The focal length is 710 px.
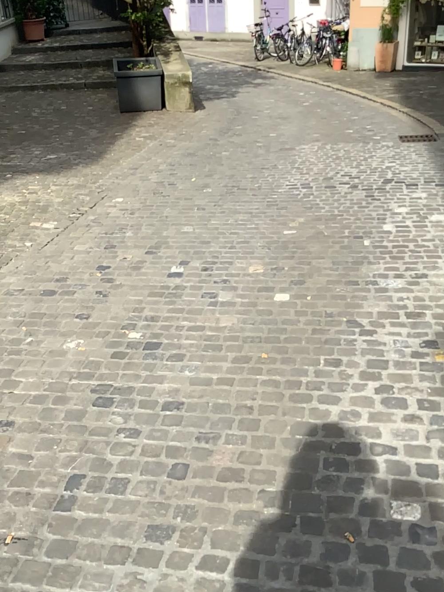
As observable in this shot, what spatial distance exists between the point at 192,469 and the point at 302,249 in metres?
2.33

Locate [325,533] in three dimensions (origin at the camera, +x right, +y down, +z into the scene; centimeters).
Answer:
(31, 71, 215)

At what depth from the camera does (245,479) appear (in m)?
2.40

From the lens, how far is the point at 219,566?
80.7 inches

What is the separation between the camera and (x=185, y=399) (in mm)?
2896

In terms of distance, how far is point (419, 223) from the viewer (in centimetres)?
492

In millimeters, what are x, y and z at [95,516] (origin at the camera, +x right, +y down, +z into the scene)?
(-404, 705, 2271)

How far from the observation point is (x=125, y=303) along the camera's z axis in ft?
12.6

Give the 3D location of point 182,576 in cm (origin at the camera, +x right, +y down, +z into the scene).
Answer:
(-11, 79, 202)

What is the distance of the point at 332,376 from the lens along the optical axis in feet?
9.89

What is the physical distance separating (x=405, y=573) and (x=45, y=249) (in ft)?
11.0

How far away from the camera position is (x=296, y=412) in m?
2.77

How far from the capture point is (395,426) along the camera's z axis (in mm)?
2647

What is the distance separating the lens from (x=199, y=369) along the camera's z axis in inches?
123

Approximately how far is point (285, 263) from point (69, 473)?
2.21 m
